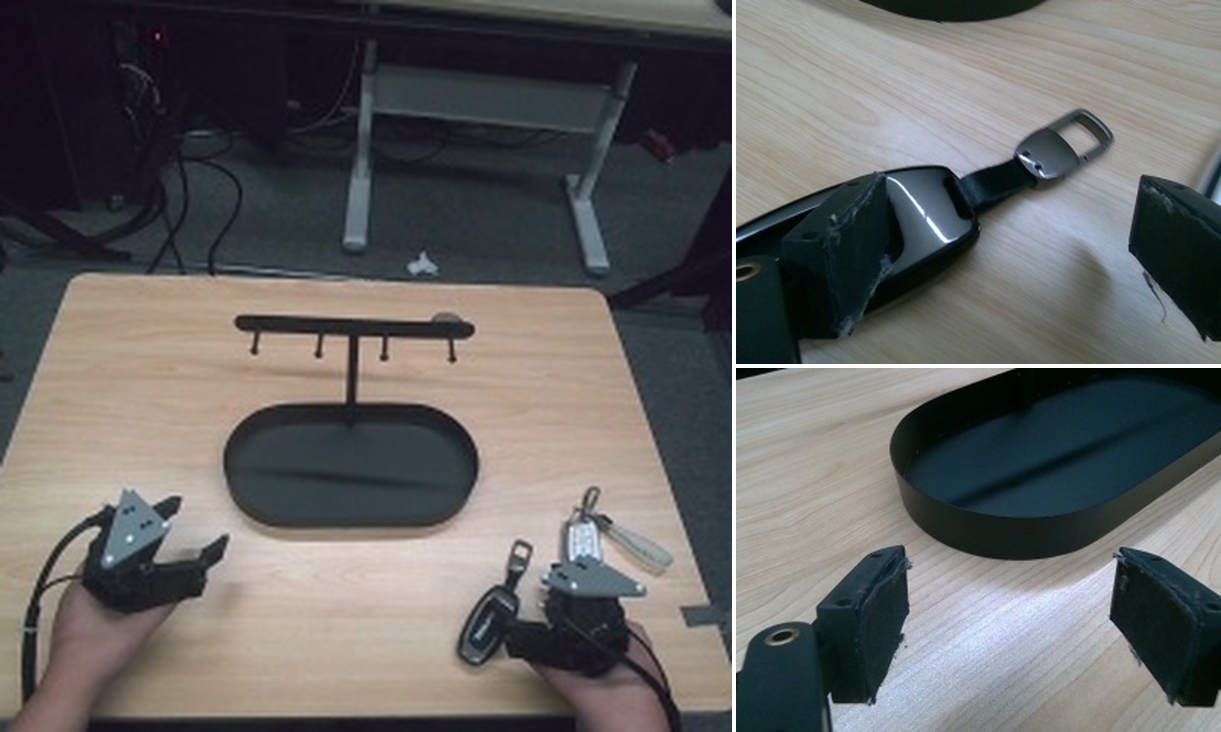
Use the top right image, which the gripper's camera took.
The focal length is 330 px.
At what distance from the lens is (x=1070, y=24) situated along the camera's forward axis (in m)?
0.169

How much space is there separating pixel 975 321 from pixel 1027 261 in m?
0.025

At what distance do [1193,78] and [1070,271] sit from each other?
0.117 metres

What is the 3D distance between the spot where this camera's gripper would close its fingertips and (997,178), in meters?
0.011

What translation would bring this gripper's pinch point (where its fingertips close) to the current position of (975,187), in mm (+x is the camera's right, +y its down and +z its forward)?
(-11, -5, 2)

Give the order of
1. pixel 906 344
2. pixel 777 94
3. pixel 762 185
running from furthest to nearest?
1. pixel 777 94
2. pixel 762 185
3. pixel 906 344

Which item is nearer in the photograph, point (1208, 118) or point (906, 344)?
point (906, 344)

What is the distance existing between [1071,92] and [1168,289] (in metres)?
0.096

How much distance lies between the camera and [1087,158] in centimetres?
12.9

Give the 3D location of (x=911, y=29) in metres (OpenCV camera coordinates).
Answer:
(-0.033, -0.075, 0.162)

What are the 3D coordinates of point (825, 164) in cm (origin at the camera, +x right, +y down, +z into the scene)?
(-5.7, -0.7, 12.4)

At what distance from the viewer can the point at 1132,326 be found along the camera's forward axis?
4.01 inches

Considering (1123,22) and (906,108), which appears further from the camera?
(1123,22)

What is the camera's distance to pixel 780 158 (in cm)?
12.5

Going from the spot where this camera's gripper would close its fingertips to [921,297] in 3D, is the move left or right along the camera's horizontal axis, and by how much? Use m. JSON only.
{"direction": "left", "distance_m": 0.029}

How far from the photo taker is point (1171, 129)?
14.0 centimetres

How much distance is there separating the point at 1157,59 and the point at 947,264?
0.468 ft

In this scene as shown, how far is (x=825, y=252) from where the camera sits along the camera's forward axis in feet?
0.200

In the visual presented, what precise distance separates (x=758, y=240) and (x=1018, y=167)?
3.28 inches

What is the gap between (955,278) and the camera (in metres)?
0.107

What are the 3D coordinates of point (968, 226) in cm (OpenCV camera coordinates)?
(-0.3, 1.3, 9.9)

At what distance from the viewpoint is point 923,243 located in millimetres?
88

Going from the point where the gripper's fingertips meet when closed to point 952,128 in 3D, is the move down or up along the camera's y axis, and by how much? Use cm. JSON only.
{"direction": "up", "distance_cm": 2.8}

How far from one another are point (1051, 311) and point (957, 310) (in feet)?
0.097

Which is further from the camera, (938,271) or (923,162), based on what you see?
(923,162)

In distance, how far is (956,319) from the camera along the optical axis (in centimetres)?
10.1

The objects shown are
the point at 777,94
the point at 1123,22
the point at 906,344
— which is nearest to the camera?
the point at 906,344
